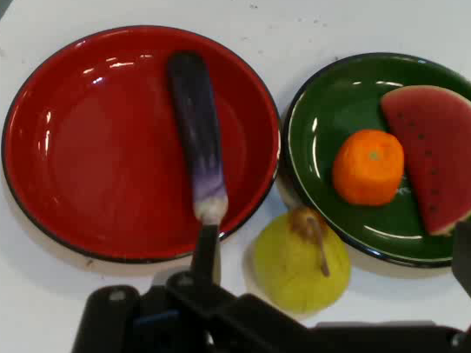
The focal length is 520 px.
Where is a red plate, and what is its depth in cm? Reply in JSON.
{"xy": [95, 172], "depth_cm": 47.7}
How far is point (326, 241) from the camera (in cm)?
37.8
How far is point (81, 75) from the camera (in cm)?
51.7
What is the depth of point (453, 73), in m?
0.53
